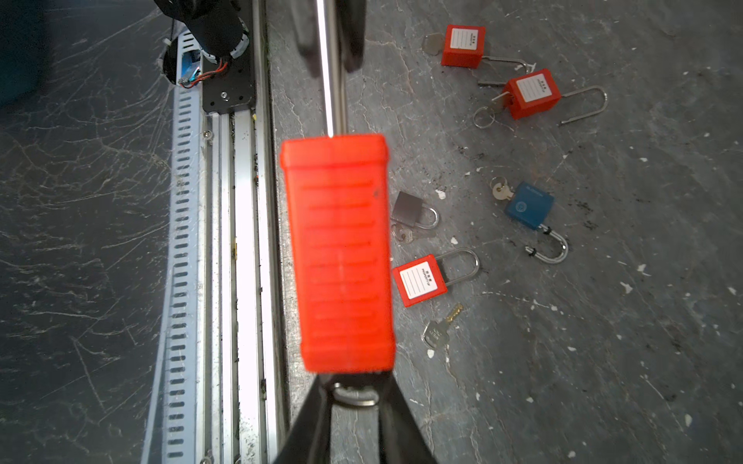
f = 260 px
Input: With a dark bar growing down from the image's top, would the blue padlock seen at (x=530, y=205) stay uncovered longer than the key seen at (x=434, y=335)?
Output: no
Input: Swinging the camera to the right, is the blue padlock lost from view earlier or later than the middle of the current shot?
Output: later
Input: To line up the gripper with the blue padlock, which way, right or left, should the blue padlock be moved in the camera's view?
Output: left
